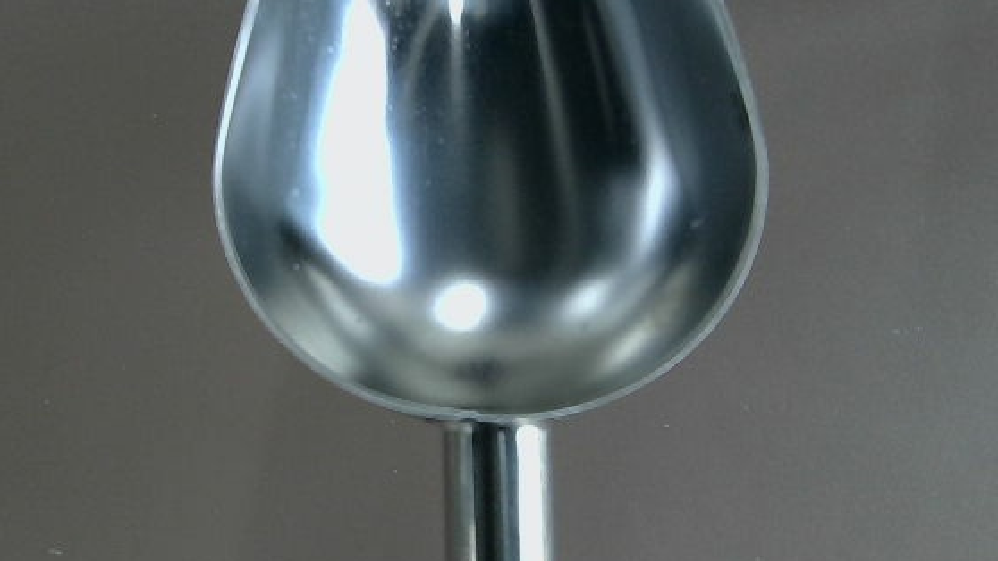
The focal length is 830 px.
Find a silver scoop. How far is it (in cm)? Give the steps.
Pixel: (490, 170)
Opposite edges: (235, 269), (746, 269)
Size in the image = 746 - 235 = 511 px
Actual size ≈ 10.6 cm
Distance = focal length × actual size / size in the image = 830 × 10.6 / 511 = 17.2 cm
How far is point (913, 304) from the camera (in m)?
0.330
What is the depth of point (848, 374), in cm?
32.9
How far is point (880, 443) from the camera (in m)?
0.324
